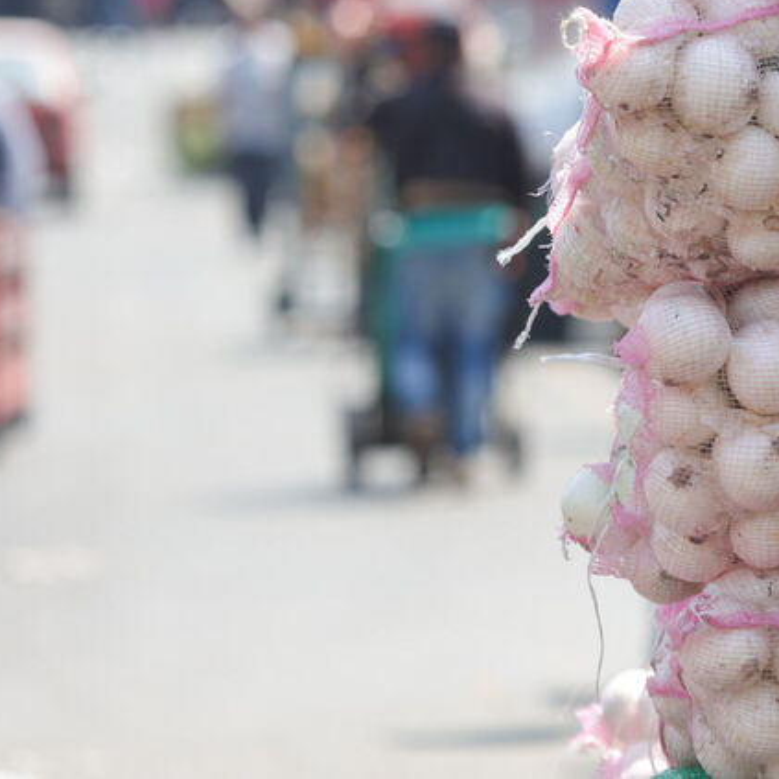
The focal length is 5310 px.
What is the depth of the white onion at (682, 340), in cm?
770.0
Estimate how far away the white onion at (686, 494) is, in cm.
785.0
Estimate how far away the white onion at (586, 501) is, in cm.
852.0
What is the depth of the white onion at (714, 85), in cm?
753.5
